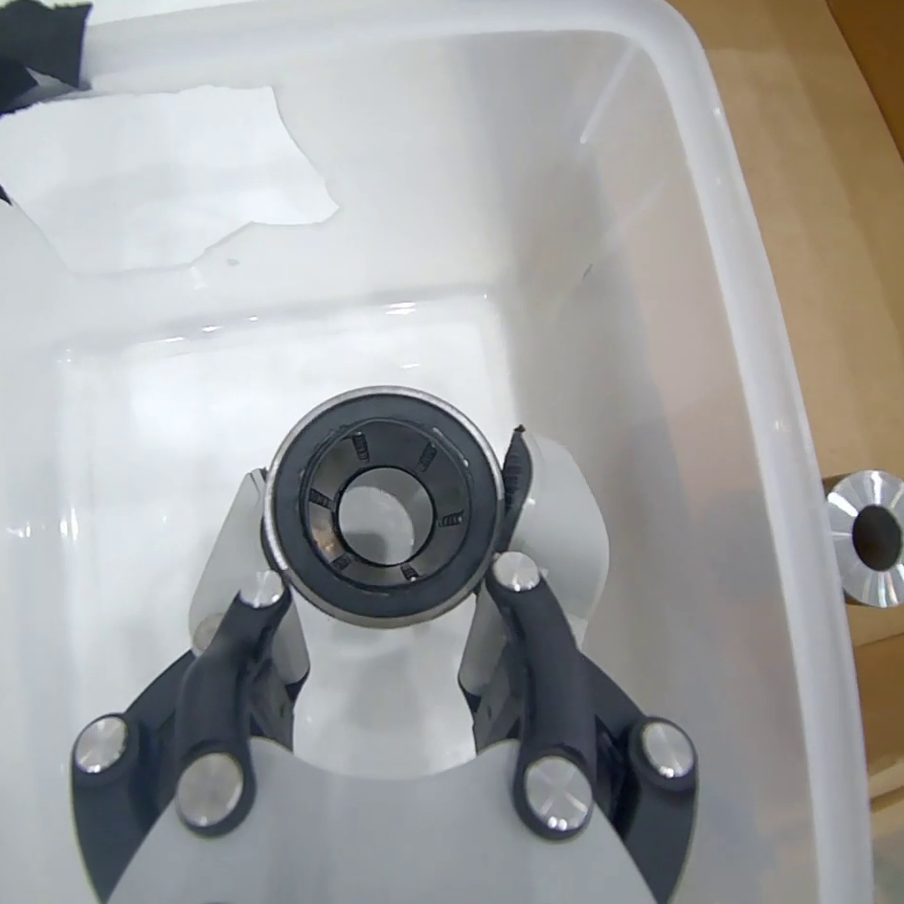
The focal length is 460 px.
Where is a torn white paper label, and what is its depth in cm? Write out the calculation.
Position in the image: (170, 179)
Opposite edges: (18, 203), (303, 154)
Size in the image = sqrt((303 - 18)^2 + (203 - 154)^2) = 289 px
True size ≈ 7.0 cm
Depth = focal length * true size / size in the image = 460 * 7.0 / 289 = 11.1 cm
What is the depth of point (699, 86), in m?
0.080
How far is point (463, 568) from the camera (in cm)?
9.8
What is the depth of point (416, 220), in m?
0.134
